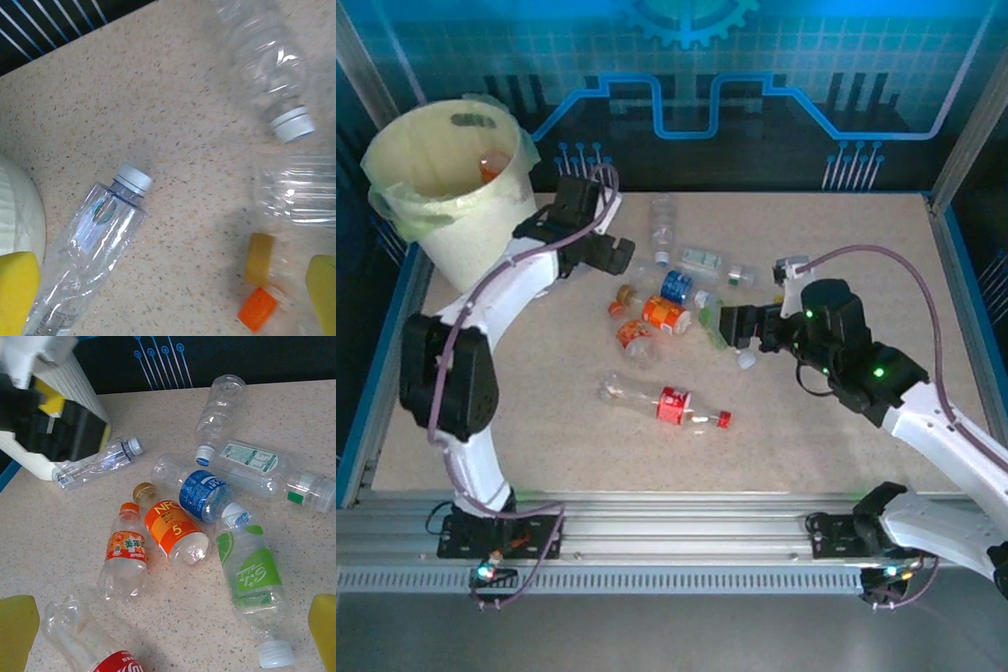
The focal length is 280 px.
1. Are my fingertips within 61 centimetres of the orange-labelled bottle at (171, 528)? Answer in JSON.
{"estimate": true}
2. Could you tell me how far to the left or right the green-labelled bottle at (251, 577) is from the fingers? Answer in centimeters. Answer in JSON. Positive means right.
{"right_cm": 8.3}
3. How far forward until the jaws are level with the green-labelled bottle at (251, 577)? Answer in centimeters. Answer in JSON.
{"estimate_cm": 15.0}
